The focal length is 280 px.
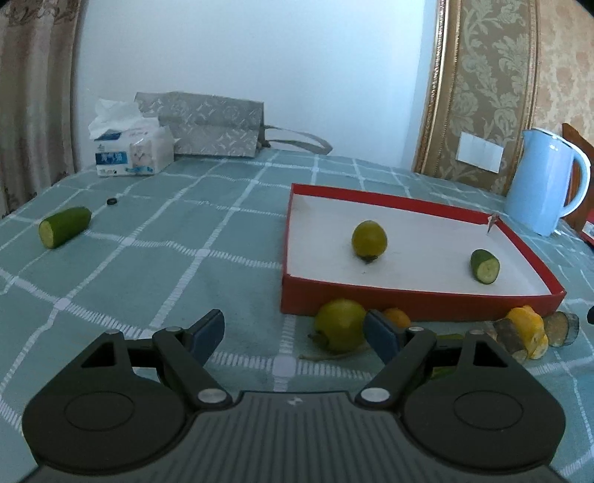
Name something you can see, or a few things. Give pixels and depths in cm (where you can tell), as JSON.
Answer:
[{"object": "green round fruit", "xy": [368, 238], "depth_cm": 25.2}, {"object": "larger green fruit", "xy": [340, 330], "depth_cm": 15.8}, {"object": "tissue pack", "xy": [132, 152], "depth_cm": 38.9}, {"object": "grey bag", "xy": [212, 126], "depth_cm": 50.6}, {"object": "small orange fruit", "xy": [397, 317]}]

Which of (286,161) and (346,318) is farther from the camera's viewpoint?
(286,161)

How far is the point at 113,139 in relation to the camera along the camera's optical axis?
0.377m

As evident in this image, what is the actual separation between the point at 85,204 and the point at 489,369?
43.5 centimetres

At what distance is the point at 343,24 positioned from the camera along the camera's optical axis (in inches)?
23.68

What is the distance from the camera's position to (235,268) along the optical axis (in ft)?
0.775

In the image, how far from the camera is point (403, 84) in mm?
677

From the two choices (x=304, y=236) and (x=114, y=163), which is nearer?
(x=304, y=236)

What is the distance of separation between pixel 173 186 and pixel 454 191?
59.0 centimetres

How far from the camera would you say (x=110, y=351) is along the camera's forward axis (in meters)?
0.078

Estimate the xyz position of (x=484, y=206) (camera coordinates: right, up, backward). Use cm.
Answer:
(42.0, 9.1, -50.9)

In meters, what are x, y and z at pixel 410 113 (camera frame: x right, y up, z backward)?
(0.347, 0.404, -0.717)

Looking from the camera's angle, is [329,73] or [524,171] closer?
[524,171]

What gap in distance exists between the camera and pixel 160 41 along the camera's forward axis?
63.6 centimetres

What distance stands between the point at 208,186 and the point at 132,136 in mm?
174

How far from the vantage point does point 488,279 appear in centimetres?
24.7

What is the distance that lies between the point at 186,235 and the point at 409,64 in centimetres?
78.8

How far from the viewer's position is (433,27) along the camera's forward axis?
0.533 metres
